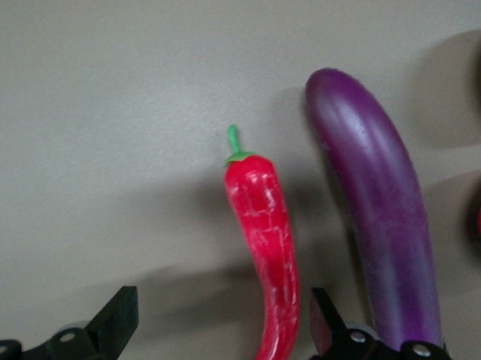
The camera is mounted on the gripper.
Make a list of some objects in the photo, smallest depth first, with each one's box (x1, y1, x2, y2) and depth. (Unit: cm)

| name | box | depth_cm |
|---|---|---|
| purple eggplant | [305, 69, 443, 350] | 15.0 |
| red chili pepper | [225, 125, 300, 360] | 15.6 |

